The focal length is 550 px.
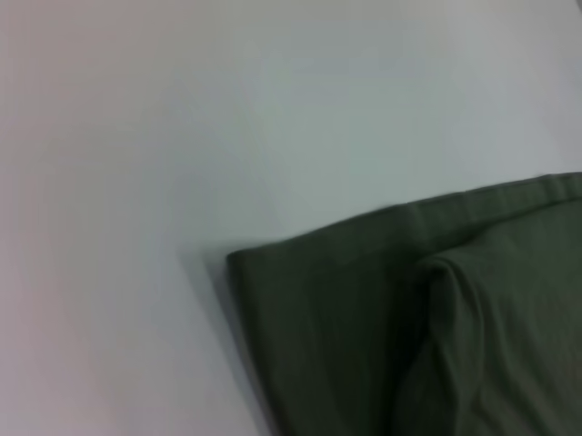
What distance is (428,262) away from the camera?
0.808 ft

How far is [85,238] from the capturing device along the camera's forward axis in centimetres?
18.0

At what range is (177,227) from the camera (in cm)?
20.5

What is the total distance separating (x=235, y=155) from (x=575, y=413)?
229 mm

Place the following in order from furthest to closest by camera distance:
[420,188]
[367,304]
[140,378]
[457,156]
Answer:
[457,156]
[420,188]
[367,304]
[140,378]

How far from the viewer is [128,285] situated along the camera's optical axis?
18.4 centimetres

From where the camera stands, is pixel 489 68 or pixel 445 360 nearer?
pixel 445 360

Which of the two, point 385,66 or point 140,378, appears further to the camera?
point 385,66

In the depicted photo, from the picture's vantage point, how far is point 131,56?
22.4cm

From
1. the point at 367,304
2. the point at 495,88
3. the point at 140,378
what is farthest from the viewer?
the point at 495,88

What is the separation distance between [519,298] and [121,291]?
0.201 m

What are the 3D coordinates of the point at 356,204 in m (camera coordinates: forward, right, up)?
(0.282, 0.036, 0.009)

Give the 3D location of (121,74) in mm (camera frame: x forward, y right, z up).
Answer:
(217, -64, 58)

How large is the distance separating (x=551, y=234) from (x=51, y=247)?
339mm

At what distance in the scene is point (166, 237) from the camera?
0.200 metres

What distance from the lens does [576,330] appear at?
1.048 feet

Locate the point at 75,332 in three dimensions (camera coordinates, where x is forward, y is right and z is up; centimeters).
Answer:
(16.7, -6.3, -3.3)

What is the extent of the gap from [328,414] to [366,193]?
0.122 meters

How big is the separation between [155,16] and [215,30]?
0.032 m

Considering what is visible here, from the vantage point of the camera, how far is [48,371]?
158 millimetres

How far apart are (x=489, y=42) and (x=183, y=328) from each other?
17.57 inches

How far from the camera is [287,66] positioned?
291 millimetres

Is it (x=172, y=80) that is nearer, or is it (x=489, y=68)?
(x=172, y=80)
